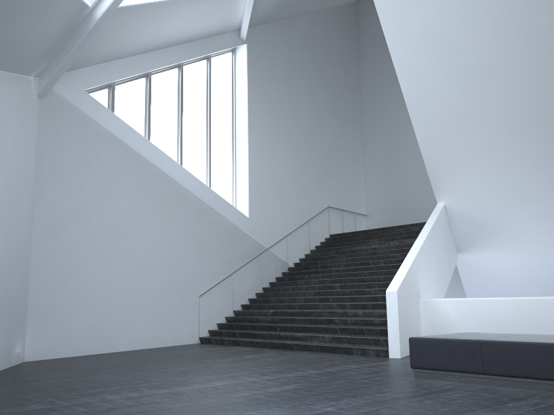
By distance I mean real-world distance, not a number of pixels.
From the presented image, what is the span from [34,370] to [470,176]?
1093 cm

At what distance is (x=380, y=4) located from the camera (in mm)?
12739

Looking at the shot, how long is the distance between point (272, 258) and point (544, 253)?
8.29 m

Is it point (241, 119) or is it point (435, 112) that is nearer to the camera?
point (435, 112)

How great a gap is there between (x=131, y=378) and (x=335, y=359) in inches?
156

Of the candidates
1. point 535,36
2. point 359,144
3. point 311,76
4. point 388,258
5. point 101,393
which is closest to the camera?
point 101,393

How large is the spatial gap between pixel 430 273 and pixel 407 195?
10437 millimetres

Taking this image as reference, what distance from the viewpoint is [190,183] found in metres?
16.9

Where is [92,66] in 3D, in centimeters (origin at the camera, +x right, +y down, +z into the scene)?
(-444, -341, 1444)

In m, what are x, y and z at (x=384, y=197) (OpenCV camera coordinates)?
(4.56, -0.44, 25.53)

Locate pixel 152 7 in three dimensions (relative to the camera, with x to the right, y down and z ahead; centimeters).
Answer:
(-291, -469, 1393)

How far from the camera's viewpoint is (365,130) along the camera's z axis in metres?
26.7

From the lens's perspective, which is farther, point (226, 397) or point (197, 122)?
point (197, 122)

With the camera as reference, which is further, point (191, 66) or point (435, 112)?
point (191, 66)

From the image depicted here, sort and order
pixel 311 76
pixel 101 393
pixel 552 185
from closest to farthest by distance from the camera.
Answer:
pixel 101 393 → pixel 552 185 → pixel 311 76

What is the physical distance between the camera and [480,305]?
12076mm

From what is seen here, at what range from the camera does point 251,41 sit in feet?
66.1

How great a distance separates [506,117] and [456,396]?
7853 mm

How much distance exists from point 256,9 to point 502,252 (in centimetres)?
1059

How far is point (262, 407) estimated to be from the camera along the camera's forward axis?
257 inches

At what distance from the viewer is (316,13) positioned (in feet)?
79.5

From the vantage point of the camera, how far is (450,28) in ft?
39.6

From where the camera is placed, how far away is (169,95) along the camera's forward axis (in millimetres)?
17454
